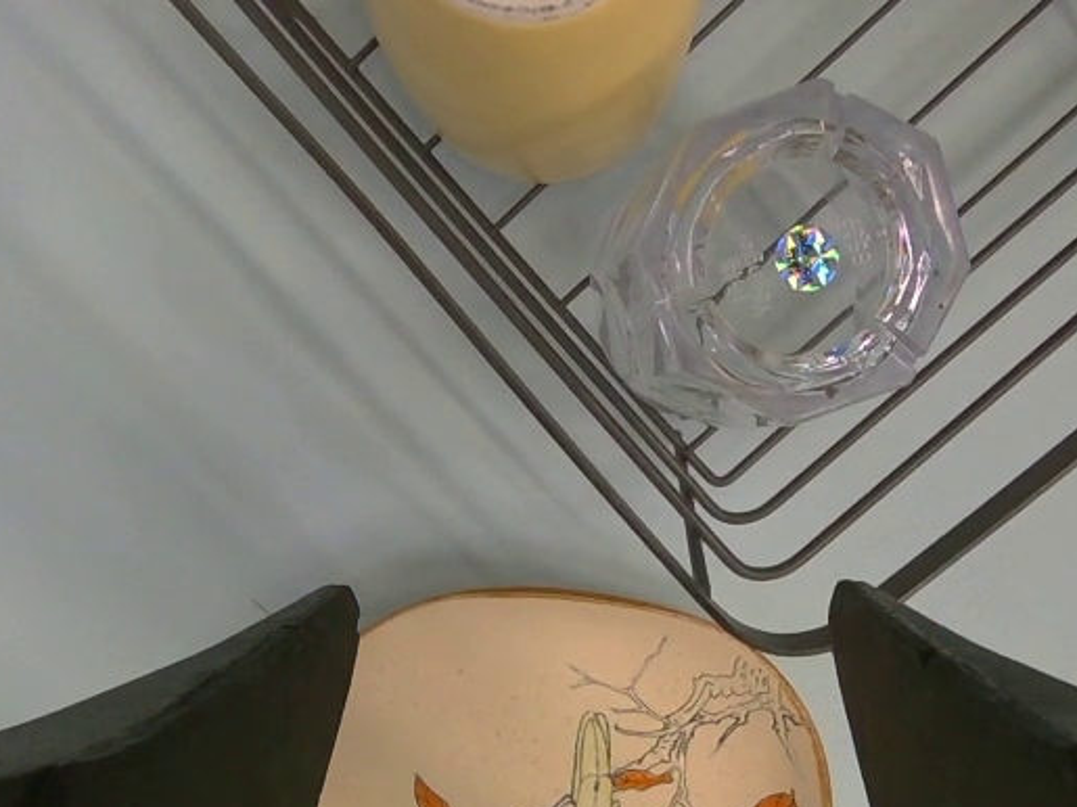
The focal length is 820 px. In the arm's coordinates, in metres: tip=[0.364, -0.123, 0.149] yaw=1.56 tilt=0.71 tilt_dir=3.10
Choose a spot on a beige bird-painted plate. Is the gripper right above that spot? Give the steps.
Beige bird-painted plate: pixel (578, 799)
Going straight down, the gripper lands at: (585, 478)
Error right in the image ≈ -0.004 m
Error up in the image ≈ -0.118 m
Image right, in the arm's axes = (cos(yaw), sin(yaw)) = (cos(1.56), sin(1.56)) = (0.011, 1.000)
Image up, in the arm's axes = (-sin(yaw), cos(yaw)) = (-1.000, 0.011)
Move = error right · image right + error up · image up = -0.004 · (0.011, 1.000) + (-0.118) · (-1.000, 0.011) = (0.118, -0.005) m
New position = tip + move = (0.364, -0.123) + (0.118, -0.005) = (0.482, -0.128) m
Distance to move = √(0.118² + (-0.005)²) = 0.118 m
Lined up (within 0.02 m)? 0.118 ≥ 0.02, so no
